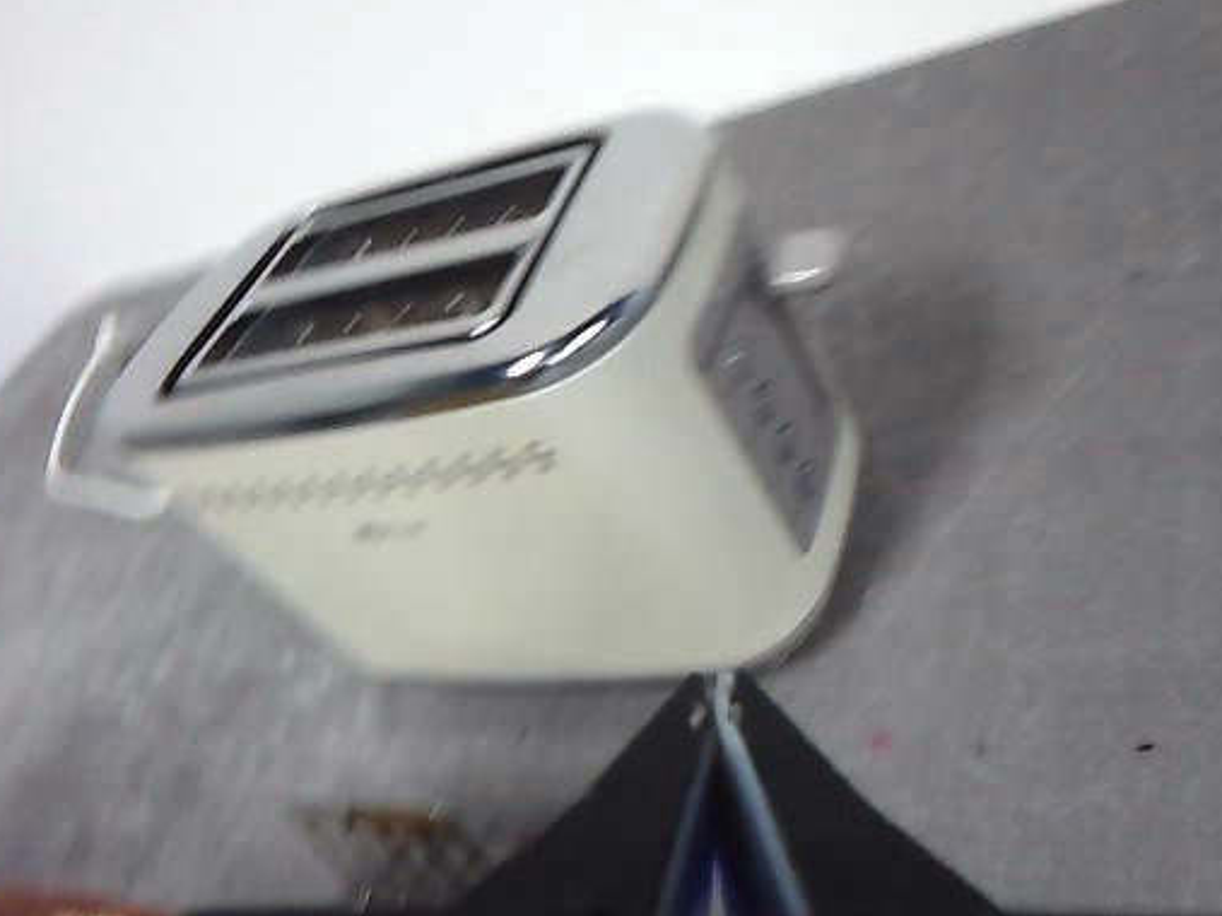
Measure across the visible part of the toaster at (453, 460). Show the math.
Physical size ~ 20.6 cm
Opposite edges: (415, 179), (483, 678)
Size in the image = sqrt((483 - 415)**2 + (678 - 179)**2) = 504 px
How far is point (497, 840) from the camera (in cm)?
43.0
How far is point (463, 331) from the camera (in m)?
0.336
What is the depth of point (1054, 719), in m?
0.371
